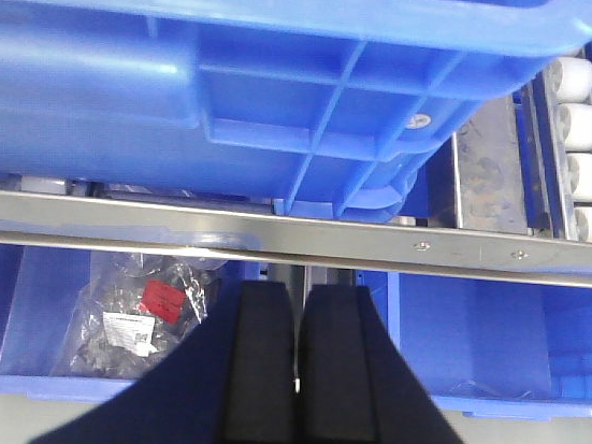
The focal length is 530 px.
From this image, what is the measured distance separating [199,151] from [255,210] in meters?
0.069

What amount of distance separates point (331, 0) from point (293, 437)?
3.90 inches

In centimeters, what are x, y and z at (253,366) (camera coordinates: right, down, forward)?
(-0.7, 2.4, 9.0)

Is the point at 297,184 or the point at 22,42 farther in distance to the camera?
the point at 297,184

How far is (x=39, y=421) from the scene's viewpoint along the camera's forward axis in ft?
2.690

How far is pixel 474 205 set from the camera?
27.8cm

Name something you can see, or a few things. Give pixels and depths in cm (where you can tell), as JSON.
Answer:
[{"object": "clear plastic bag", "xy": [142, 313]}, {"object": "steel rail", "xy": [384, 243], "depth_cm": 29.2}]

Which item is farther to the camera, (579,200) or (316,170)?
(579,200)

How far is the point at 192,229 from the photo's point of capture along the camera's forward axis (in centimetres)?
29.7

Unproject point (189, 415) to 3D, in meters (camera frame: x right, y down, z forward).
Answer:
(-0.014, 0.026, 0.073)

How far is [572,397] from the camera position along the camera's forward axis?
812 mm

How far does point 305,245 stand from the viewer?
0.305 metres

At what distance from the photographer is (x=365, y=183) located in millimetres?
250

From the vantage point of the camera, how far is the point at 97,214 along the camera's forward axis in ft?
0.929

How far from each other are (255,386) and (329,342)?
1.7 cm

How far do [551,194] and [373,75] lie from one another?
21.5 centimetres

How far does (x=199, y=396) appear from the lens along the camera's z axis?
0.078 m
